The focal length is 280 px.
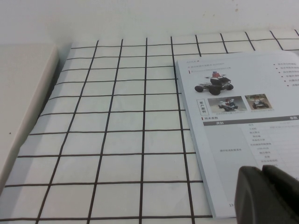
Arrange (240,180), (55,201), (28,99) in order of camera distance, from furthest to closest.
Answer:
(28,99)
(55,201)
(240,180)

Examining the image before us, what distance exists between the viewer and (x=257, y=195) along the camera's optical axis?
0.287 feet

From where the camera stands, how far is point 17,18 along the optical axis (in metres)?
0.60

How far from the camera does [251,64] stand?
509 mm

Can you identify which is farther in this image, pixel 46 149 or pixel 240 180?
pixel 46 149

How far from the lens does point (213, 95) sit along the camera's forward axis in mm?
450

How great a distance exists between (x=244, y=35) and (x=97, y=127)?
395 mm

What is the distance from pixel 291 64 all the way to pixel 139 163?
1.092 ft

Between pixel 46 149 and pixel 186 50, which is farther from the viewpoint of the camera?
pixel 186 50

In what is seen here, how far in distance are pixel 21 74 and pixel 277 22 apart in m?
0.54

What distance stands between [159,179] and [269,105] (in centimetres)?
20.6

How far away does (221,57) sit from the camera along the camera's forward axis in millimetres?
538

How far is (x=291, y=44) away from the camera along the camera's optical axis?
1.882 ft

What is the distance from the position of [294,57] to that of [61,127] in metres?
0.42

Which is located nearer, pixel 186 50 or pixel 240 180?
pixel 240 180

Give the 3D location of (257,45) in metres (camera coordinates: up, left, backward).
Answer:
(0.142, -0.222, -0.575)

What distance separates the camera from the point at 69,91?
0.50 m

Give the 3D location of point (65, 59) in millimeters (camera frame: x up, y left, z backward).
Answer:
(126, 184, -638)

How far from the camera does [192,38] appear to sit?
24.44 inches

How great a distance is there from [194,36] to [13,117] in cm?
40.5

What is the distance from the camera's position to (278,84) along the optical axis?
460 millimetres

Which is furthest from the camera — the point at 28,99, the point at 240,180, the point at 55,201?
the point at 28,99

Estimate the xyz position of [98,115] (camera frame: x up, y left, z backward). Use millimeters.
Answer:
(1, 78, -443)
